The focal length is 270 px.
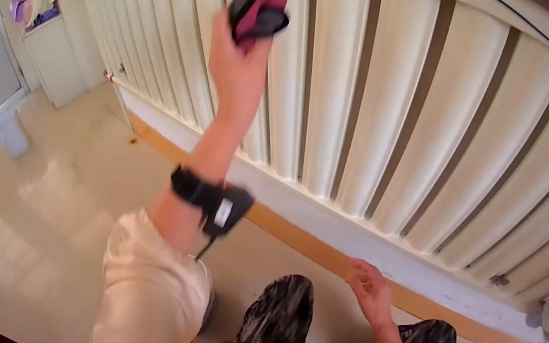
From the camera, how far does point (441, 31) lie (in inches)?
9.31

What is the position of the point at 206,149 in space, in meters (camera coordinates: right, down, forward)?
(-0.075, -0.024, 0.292)

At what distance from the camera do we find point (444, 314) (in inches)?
34.83

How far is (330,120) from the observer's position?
16.99 inches

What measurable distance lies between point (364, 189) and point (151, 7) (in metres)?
0.641

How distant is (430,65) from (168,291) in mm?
408

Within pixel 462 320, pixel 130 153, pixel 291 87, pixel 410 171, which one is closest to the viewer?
pixel 410 171

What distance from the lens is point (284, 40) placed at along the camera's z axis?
37.5cm

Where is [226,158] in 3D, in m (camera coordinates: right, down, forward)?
(-0.055, -0.014, 0.303)

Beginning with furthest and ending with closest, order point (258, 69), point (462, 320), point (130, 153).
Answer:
1. point (130, 153)
2. point (462, 320)
3. point (258, 69)

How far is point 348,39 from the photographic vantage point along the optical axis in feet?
1.029

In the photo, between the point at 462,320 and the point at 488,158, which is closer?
the point at 488,158

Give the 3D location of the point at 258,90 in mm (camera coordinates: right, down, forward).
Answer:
(-17, -86, 281)

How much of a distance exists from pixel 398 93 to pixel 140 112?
1291mm

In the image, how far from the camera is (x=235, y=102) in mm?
281

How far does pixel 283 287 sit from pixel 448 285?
49.9cm

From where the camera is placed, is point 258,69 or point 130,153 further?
point 130,153

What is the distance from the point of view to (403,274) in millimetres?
724

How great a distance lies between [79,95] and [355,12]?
6.936ft

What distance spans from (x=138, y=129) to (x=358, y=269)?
144.4 centimetres

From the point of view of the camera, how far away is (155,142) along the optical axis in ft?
4.780

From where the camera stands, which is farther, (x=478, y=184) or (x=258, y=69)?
(x=478, y=184)

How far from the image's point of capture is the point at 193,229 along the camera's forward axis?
1.028 ft
